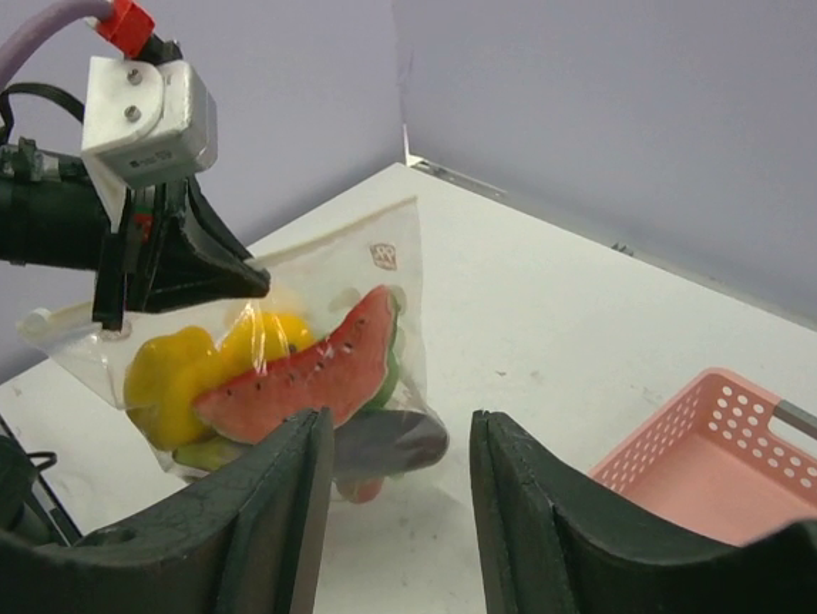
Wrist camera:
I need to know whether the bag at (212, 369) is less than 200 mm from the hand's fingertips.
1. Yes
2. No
2
